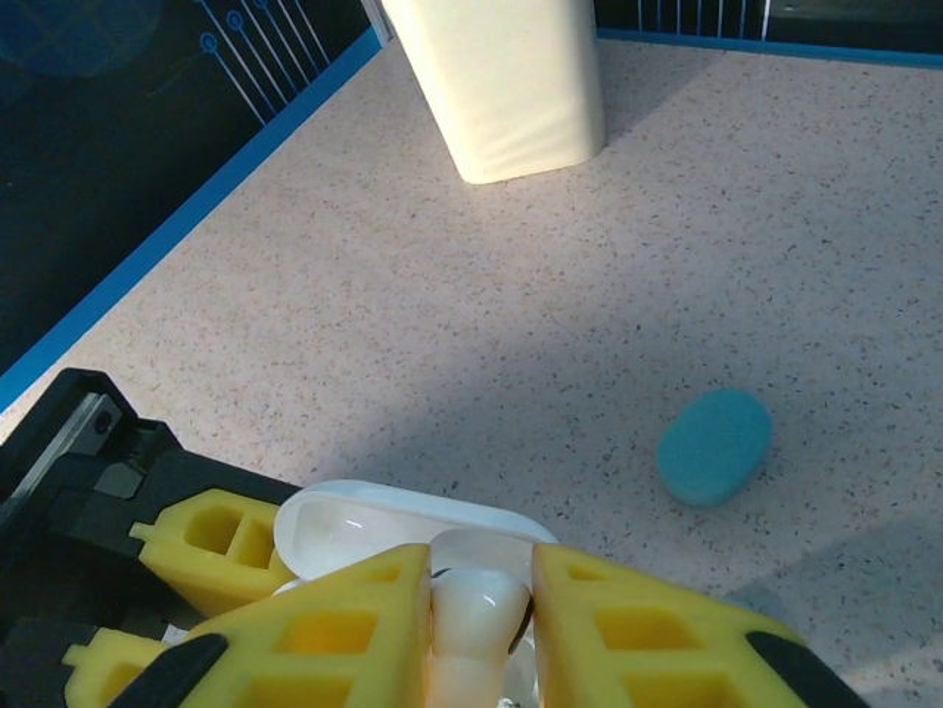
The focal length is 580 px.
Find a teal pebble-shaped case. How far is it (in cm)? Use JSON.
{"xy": [715, 446], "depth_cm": 26.9}
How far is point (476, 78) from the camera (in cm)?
37.9
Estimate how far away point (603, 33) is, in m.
0.54
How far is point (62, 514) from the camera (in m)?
0.12
